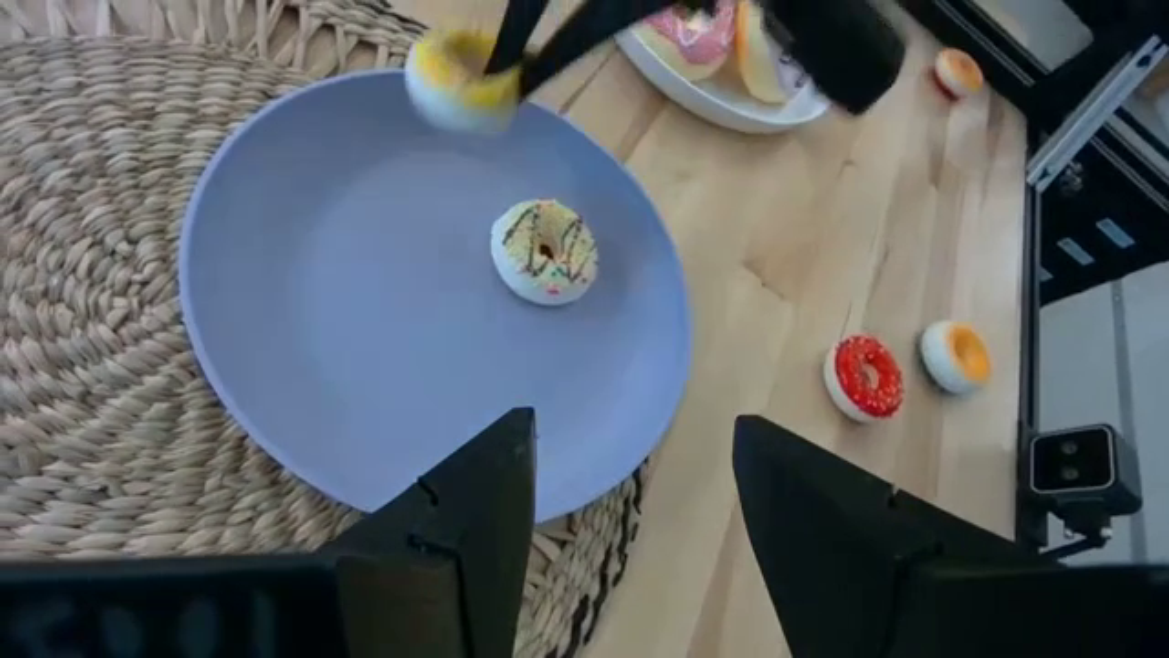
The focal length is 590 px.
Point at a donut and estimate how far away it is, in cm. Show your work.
Position in the image: (541, 236)
Endpoints: (505, 212), (583, 291)
Size in pixels = sqrt((583 - 505)**2 + (291 - 212)**2) = 111 px
Physical size ~ 4.7 cm
Distance from the camera = focal length * physical size / size in pixels = 590 * 4.7 / 111 = 25.0 cm
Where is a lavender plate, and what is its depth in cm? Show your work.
Position in the image: (371, 344)
Endpoints: (180, 278), (687, 309)
Size in pixels = sqrt((687 - 180)**2 + (309 - 278)**2) = 508 px
Physical size ~ 19.4 cm
Distance from the camera = focal length * physical size / size in pixels = 590 * 19.4 / 508 = 22.5 cm
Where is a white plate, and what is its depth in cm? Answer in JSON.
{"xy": [713, 99], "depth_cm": 35.3}
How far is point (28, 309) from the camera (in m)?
0.189
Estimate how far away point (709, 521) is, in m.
0.270
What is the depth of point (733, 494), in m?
0.281
